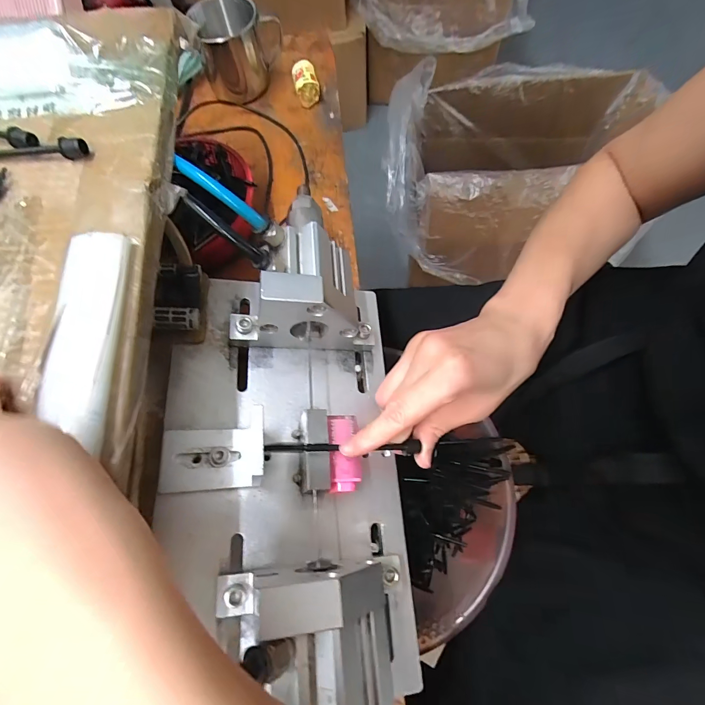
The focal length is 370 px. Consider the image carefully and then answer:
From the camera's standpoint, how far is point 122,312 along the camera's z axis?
0.552ft

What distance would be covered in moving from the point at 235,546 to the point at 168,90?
0.932 feet

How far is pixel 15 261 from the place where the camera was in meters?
0.184

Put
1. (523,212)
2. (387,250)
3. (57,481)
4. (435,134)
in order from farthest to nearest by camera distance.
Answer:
(387,250)
(435,134)
(523,212)
(57,481)

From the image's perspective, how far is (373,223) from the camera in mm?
1402

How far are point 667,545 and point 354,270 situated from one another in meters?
0.351

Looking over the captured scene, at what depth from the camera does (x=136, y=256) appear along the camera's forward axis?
184 millimetres

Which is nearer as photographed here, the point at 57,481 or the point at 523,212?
the point at 57,481

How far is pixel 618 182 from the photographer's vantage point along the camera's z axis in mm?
314

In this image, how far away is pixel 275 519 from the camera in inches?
9.01

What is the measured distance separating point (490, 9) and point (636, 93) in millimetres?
640

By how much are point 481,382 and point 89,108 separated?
11.25 inches

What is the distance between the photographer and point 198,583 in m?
0.201

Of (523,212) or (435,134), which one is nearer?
(523,212)

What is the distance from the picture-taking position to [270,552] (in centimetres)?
22.0

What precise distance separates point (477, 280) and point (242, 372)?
0.732 meters

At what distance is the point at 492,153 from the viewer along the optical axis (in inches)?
40.79

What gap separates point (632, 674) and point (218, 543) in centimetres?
34.6

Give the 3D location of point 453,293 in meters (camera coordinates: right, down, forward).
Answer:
(0.143, -0.083, 0.540)

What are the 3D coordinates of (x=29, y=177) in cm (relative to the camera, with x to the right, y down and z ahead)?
(-18.1, -9.8, 20.4)

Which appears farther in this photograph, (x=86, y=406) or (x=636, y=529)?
(x=636, y=529)

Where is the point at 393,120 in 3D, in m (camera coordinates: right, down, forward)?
(0.083, -0.479, 0.790)

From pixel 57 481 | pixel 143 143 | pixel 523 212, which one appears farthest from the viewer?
pixel 523 212
